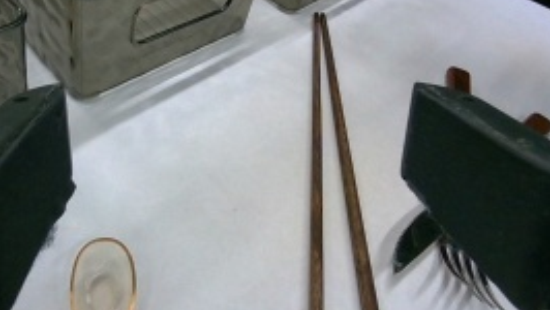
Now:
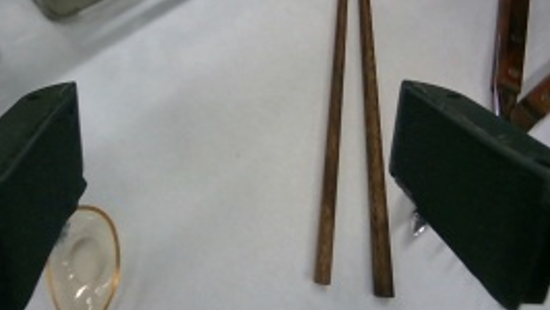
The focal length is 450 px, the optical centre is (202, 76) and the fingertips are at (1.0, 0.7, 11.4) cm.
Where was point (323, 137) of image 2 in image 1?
[307, 196]
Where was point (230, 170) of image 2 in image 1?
[229, 221]
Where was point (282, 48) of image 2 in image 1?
[268, 125]
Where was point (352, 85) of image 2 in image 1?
[330, 153]
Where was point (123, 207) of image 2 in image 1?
[137, 250]
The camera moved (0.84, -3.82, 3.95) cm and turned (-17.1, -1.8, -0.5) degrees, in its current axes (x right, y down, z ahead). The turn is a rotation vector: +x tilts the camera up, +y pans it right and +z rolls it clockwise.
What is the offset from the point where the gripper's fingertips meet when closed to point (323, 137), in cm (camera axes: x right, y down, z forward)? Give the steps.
Match in image 1: (307, 196)
Lens distortion: small
Corrected for the turn = (307, 196) rotated by (17.1, 1.8, 0.5) degrees = (318, 60)
Parallax in y = 60 - 137 = -77 px
Pixels from centre = 60 - 76 = -16 px
Depth = (focal length * move down - pixels from centre * move ahead) / parallax = (450 * (-3.82) - (-16) * 3.95) / (-77) = (-1719 - (-63.2)) / (-77) = -1655.8 / (-77) = 21.5 cm
Right of the camera = (x - centre x) * depth / focal length = (323 - 202) * 21.5 / 450 = 5.8 cm
Down from the camera = (y - centre y) * depth / focal length = (137 - 76) * 21.5 / 450 = 2.9 cm
From the fingertips = (right, down, depth) - fingertips = (5.8, 2.9, 21.5) - (1.0, 0.7, 11.4) = (4.8, 2.2, 10.1) cm
Would the fingertips close on that exact spot? no
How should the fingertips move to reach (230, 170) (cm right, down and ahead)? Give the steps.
Match in image 1: (229, 221)
Lens distortion: small
Corrected for the turn = (229, 221) rotated by (17.1, 1.8, 0.5) degrees = (241, 82)
Parallax in y = 82 - 170 = -88 px
Pixels from centre = 82 - 76 = 6 px
Depth = (focal length * move down - pixels from centre * move ahead) / parallax = (450 * (-3.82) - 6 * 3.95) / (-88) = (-1719 - 23.7) / (-88) = -1742.7 / (-88) = 19.8 cm
Right of the camera = (x - centre x) * depth / focal length = (230 - 202) * 19.8 / 450 = 1.2 cm
Down from the camera = (y - centre y) * depth / focal length = (170 - 76) * 19.8 / 450 = 4.1 cm
From the fingertips = (right, down, depth) - fingertips = (1.2, 4.1, 19.8) - (1.0, 0.7, 11.4) = (0.2, 3.4, 8.4) cm
Would the fingertips close on that exact spot? no
